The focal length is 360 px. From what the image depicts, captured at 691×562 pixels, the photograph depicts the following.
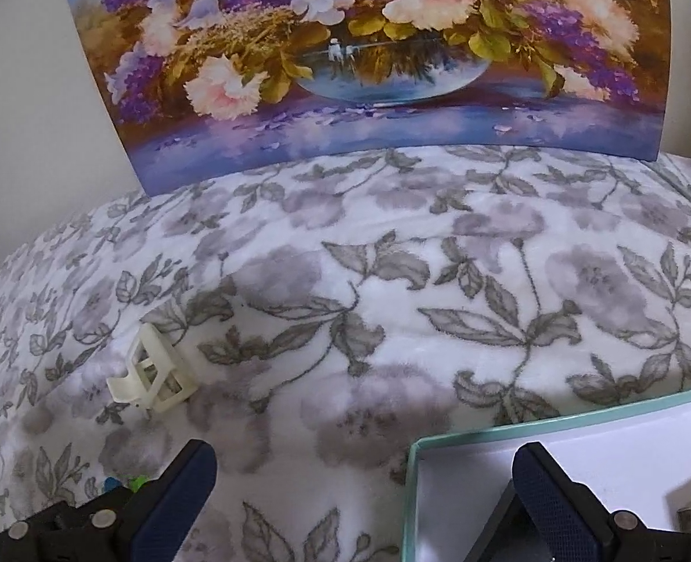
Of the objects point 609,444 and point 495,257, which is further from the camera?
point 495,257

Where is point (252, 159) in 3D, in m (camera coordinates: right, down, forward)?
(-0.097, -0.130, 0.353)

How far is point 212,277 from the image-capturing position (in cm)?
26.1

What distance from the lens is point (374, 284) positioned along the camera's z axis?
0.220 metres

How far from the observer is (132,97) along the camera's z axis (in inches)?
12.01

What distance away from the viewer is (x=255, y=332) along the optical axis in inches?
8.56

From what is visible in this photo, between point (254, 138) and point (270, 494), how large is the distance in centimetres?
31.7

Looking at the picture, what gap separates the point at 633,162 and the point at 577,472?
32.5cm

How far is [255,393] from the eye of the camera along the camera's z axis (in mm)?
191

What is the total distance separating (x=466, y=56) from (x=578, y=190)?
149 mm

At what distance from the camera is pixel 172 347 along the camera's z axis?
22.6 centimetres

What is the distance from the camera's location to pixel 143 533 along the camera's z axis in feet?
0.180

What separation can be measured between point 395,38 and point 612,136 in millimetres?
228

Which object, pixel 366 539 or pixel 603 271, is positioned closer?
pixel 366 539

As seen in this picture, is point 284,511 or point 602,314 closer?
point 284,511

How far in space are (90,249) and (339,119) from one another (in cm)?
32.9

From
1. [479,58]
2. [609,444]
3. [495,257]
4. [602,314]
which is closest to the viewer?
[609,444]

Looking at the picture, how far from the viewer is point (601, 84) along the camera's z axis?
0.765 feet

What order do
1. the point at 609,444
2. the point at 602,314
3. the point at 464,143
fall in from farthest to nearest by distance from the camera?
1. the point at 464,143
2. the point at 602,314
3. the point at 609,444

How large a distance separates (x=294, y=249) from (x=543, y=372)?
18.4 cm

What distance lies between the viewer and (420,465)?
0.470 feet

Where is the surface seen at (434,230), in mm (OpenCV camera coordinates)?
(61, -36, 243)

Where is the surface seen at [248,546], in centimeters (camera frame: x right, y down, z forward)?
(-5.0, 12.8, 13.6)
